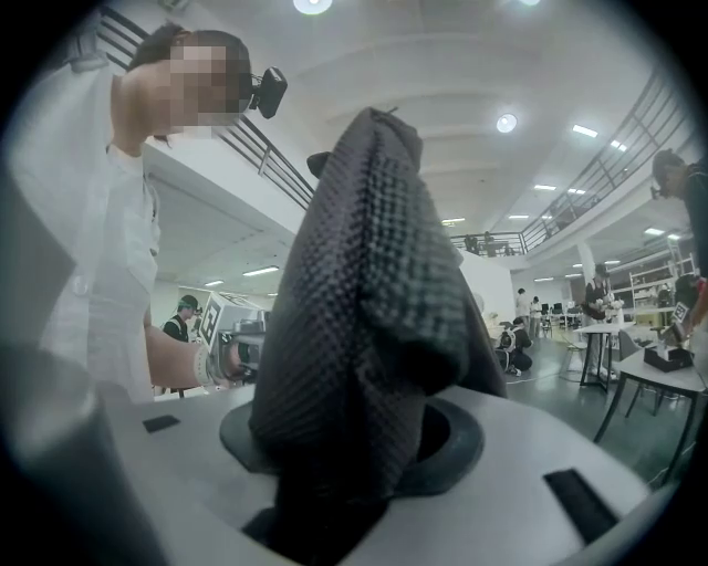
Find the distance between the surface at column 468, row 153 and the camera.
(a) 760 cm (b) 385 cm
b
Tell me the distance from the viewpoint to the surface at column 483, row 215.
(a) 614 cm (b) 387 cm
a
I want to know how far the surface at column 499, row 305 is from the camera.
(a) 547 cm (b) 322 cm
b
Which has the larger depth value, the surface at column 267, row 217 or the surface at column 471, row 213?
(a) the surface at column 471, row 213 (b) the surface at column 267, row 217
a
